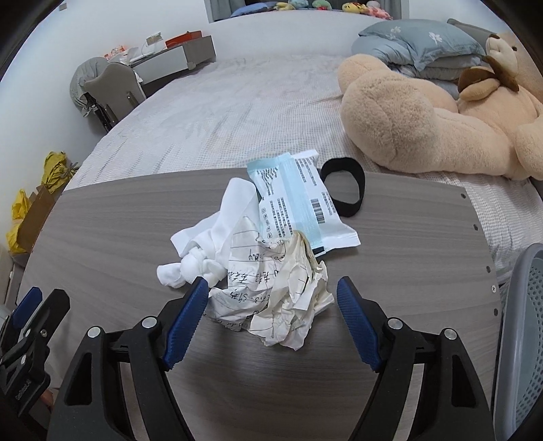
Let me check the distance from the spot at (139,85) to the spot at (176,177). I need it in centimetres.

128.4

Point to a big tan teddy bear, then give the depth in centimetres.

(424,122), 21.1 centimeters

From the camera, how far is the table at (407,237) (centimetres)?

15.7

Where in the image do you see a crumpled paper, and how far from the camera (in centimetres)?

(281,288), 10.4 centimeters

